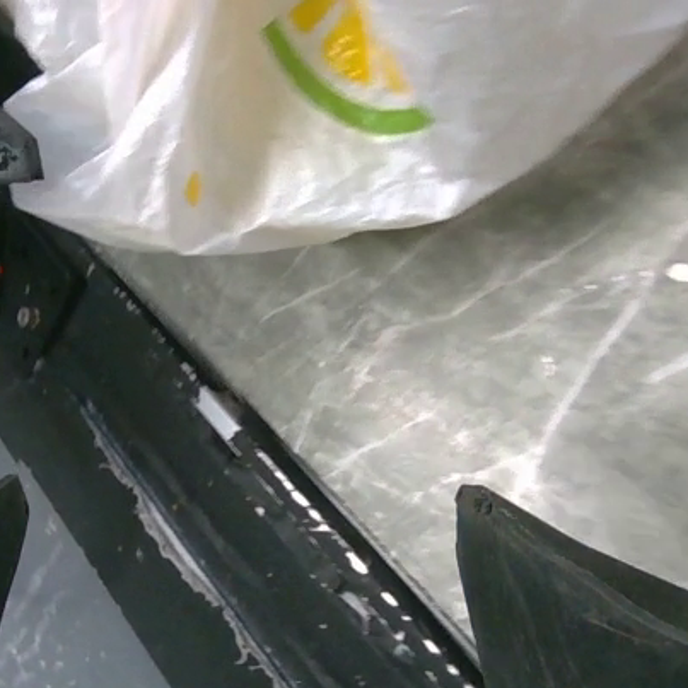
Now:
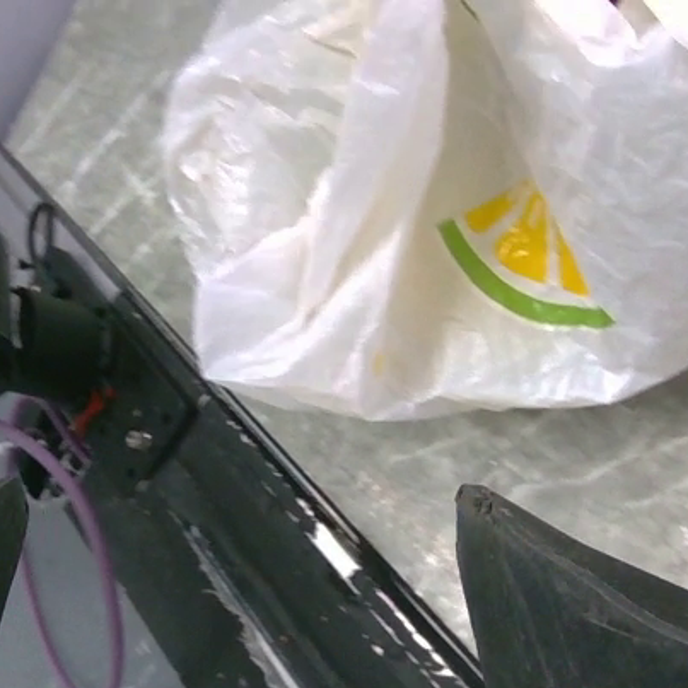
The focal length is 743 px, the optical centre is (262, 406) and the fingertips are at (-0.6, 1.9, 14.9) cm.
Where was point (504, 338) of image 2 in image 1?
[332, 154]
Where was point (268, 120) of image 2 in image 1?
out of view
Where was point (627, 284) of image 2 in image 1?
[435, 68]
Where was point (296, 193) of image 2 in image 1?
out of view
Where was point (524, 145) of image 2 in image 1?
out of view
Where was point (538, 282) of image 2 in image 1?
[367, 86]
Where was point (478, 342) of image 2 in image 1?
[304, 160]
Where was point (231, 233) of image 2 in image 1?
[39, 48]
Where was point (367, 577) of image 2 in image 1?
[248, 438]
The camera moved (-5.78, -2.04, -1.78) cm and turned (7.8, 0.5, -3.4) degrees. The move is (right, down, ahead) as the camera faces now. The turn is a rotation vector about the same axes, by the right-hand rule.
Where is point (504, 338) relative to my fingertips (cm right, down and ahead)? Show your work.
Match in image 1: (332, 154)
Lens distortion: small
Without the rotation = (332, 154) rotated by (-7.8, -0.5, 3.4) degrees = (334, 267)
Parallax in x = 334 - 504 = -170 px
Pixels from centre = 334 - 262 = 72 px
Depth = (focal length * move right - pixels from centre * move ahead) / parallax = (743 * (-5.78) - 72 * (-1.78)) / (-170) = (-4294.54 - (-128.16)) / (-170) = -4166.38 / (-170) = 24.5 cm
Right of the camera = (x - centre x) * depth / focal length = (504 - 262) * 24.5 / 743 = 8.0 cm
Down from the camera = (y - centre y) * depth / focal length = (338 - 406) * 24.5 / 743 = -2.2 cm
Offset = (right, down, depth) - fingertips = (8.0, -2.2, 24.5) - (-0.6, 1.9, 14.9) = (8.6, -4.1, 9.6) cm
If I closed now, would that point be between the fingertips? no
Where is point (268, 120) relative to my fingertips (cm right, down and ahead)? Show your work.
Match in image 1: out of view, so can't triangulate
Depth by eye: about 25.9 cm
Right of the camera = (x - centre x) * depth / focal length = (268 - 262) * 25.9 / 743 = 0.2 cm
Down from the camera = (y - centre y) * depth / focal length = (120 - 406) * 25.9 / 743 = -10.0 cm
Offset = (right, down, depth) - fingertips = (0.2, -10.0, 25.9) - (-0.6, 1.9, 14.9) = (0.8, -11.9, 11.0) cm
If I closed now, would that point be between the fingertips? no
